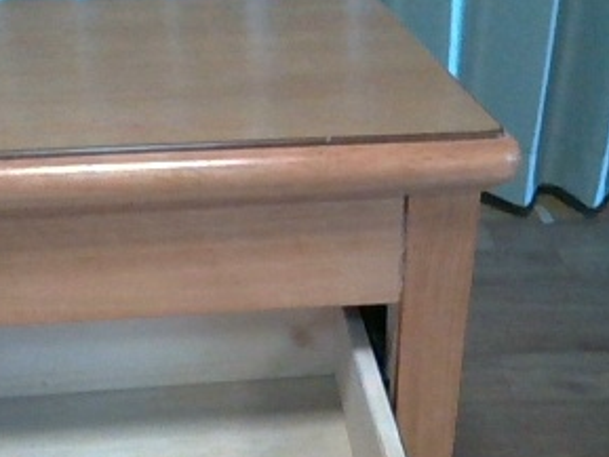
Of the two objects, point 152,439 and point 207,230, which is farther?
point 152,439

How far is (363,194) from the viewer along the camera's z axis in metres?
0.40

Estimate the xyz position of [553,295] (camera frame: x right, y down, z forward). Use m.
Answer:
(0.356, 0.097, 1.193)

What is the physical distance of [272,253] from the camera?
0.41m

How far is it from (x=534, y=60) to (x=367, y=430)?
3.463 ft

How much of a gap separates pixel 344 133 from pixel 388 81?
95mm

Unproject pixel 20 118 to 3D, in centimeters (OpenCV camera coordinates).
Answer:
(-14.0, -5.3, 42.3)

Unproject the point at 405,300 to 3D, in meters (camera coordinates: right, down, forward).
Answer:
(0.052, 0.037, 0.429)

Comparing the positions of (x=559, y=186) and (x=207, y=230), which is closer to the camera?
(x=207, y=230)

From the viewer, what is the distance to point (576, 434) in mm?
919

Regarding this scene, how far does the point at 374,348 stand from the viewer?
474 millimetres

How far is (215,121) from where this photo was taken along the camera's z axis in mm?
418

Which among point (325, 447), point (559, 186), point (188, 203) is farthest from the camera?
point (559, 186)

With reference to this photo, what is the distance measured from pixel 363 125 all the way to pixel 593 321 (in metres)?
0.83

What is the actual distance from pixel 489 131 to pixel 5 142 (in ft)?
0.73

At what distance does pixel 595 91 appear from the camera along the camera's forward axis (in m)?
1.40

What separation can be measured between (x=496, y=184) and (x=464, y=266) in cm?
4.8

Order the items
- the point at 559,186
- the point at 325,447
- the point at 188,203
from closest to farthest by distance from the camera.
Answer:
the point at 188,203
the point at 325,447
the point at 559,186

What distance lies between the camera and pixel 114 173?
377 millimetres

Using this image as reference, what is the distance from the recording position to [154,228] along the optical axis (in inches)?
15.70

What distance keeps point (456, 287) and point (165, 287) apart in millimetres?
147

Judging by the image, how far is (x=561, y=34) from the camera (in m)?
1.38
